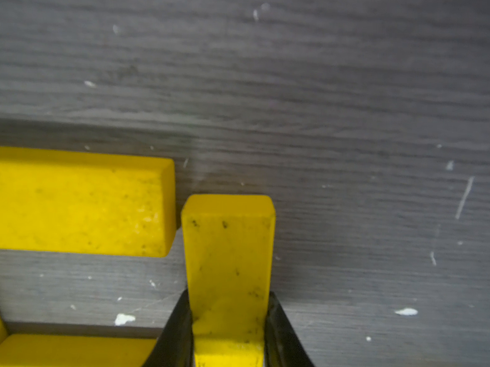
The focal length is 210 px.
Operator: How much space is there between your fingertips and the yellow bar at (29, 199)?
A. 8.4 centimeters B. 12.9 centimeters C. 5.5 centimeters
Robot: A
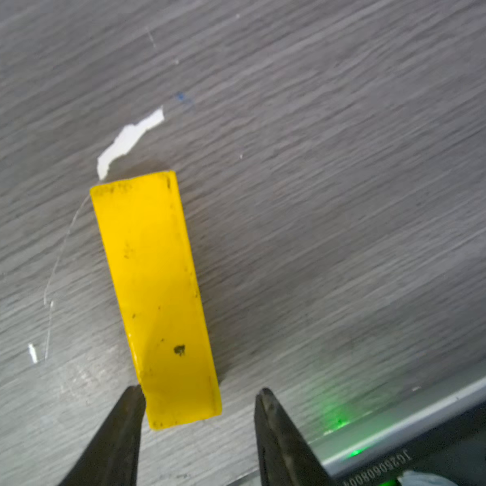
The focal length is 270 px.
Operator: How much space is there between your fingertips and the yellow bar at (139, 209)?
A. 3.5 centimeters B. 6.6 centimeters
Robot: B
